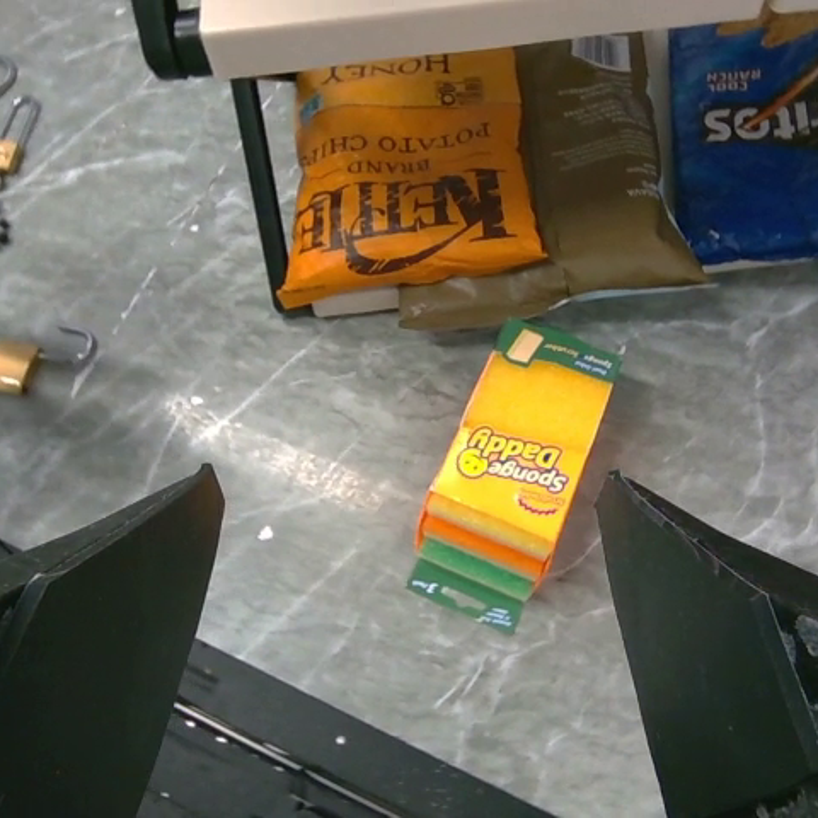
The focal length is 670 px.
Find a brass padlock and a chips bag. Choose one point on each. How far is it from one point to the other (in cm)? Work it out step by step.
Brass padlock: pixel (0, 154), depth: about 53.0 cm
Chips bag: pixel (413, 191), depth: about 41.8 cm
Offset in the image plane: about 34.0 cm
Depth offset = 53.0 - 41.8 = 11.2 cm
Distance = sqrt(offset in the image plane^2 + depth offset^2) = sqrt(34.0^2 + 11.2^2) = 35.8 cm
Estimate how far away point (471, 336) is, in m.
0.464
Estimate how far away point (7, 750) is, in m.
0.076
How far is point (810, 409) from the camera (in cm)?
43.3
